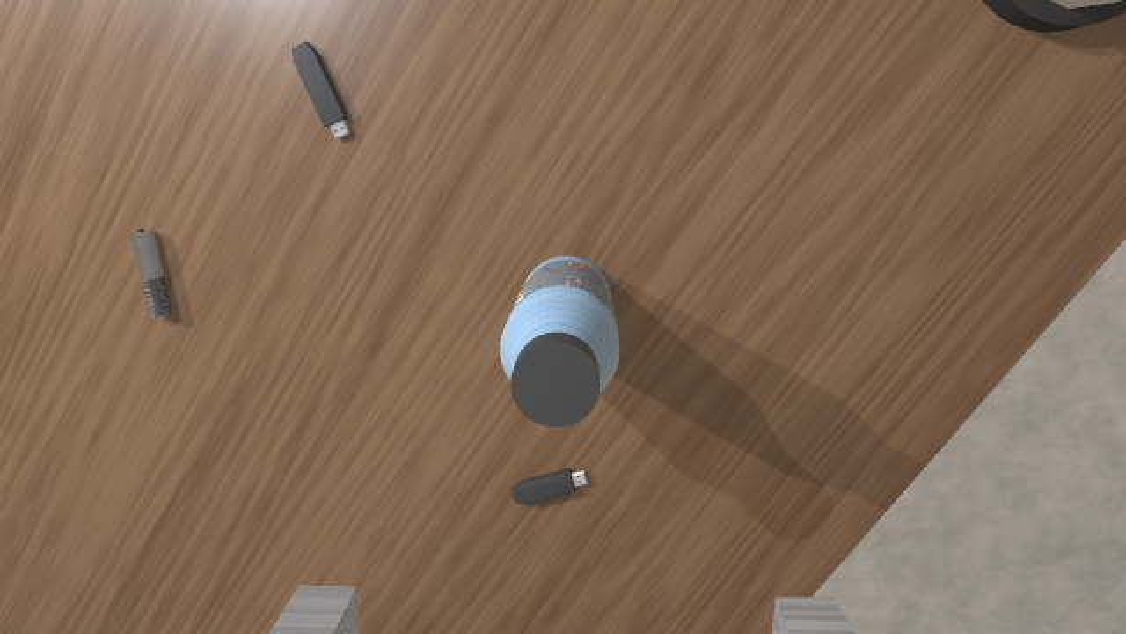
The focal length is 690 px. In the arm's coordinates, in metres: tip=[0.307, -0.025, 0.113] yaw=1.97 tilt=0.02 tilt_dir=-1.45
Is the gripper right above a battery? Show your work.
Battery: at (150, 273)
Going straight down, the gripper lands at: (573, 420)
Error right in the picture ≈ -0.219 m
Error up in the picture ≈ 0.023 m
Picture right, in the arm's axes = (cos(yaw), sin(yaw)) = (cos(1.97), sin(1.97)) = (-0.389, 0.921)
Picture up, in the arm's axes = (-sin(yaw), cos(yaw)) = (-0.921, -0.389)
Move = error right * picture right + error up * picture up = -0.219 * (-0.389, 0.921) + 0.023 * (-0.921, -0.389) = (0.064, -0.211) m
New position = tip + move = (0.307, -0.025) + (0.064, -0.211) = (0.371, -0.236) m
Length of the move = sqrt(0.064^2 + (-0.211)^2) = 0.220 m
Lined up (within 0.02 m)? 0.220 >= 0.02, so no
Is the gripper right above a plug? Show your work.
Plug: at (548, 486)
Going straight down, the gripper lands at: (573, 420)
Error right in the picture ≈ -0.014 m
Error up in the picture ≈ -0.091 m
Picture right, in the arm's axes = (cos(yaw), sin(yaw)) = (cos(1.97), sin(1.97)) = (-0.389, 0.921)
Picture up, in the arm's axes = (-sin(yaw), cos(yaw)) = (-0.921, -0.389)
Move = error right * picture right + error up * picture up = -0.014 * (-0.389, 0.921) + (-0.091) * (-0.921, -0.389) = (0.089, 0.023) m
New position = tip + move = (0.307, -0.025) + (0.089, 0.023) = (0.396, -0.002) m
Length of the move = sqrt(0.089^2 + 0.023^2) = 0.092 m
Lined up (within 0.02 m)? 0.092 >= 0.02, so no
